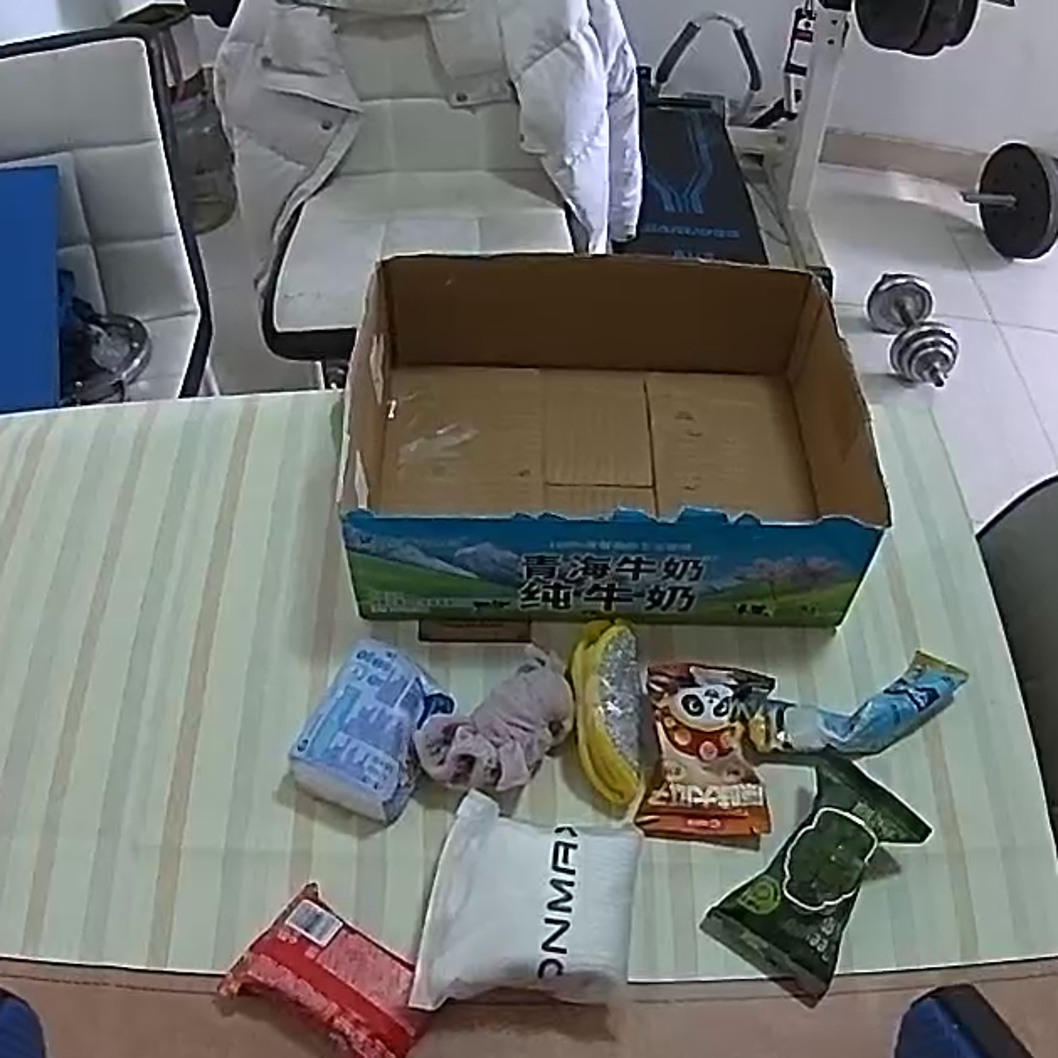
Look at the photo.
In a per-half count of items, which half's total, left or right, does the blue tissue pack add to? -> Left.
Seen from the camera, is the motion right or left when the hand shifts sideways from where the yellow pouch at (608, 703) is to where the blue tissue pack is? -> Left.
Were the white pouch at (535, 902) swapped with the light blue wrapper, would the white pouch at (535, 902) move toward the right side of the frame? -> Yes.
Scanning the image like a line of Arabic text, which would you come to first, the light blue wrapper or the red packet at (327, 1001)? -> The light blue wrapper.
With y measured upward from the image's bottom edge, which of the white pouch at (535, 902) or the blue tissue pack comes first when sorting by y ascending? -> The white pouch.
